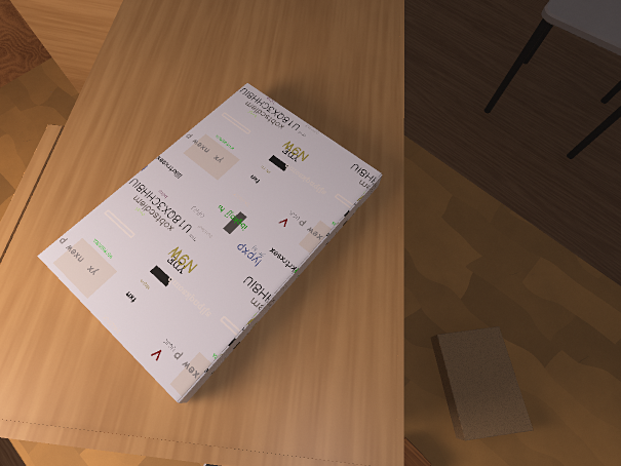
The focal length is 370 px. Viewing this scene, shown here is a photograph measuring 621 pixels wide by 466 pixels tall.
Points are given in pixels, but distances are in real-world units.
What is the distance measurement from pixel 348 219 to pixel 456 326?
0.360 meters

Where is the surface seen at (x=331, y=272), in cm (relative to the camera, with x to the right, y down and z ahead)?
(1.4, 2.7, 25.6)

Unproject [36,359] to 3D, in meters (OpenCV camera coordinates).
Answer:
(-0.172, 0.080, 0.228)

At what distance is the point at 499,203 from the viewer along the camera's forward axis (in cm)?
62.6

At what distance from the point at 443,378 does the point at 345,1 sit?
0.471 metres

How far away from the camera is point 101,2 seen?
0.450 metres

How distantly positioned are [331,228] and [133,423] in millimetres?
169

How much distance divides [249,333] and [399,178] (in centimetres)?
16.1

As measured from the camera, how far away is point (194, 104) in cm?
31.3

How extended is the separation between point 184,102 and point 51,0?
32.4 cm

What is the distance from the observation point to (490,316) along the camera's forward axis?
1.800 ft

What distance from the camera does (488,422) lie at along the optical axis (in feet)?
1.525

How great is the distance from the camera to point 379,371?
0.231 metres

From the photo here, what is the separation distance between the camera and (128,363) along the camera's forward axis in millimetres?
229

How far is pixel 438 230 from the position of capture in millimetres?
603

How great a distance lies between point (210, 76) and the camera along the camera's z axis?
326 millimetres

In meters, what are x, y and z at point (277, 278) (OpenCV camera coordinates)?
(-0.021, 0.029, 0.235)

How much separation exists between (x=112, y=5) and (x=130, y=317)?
423mm
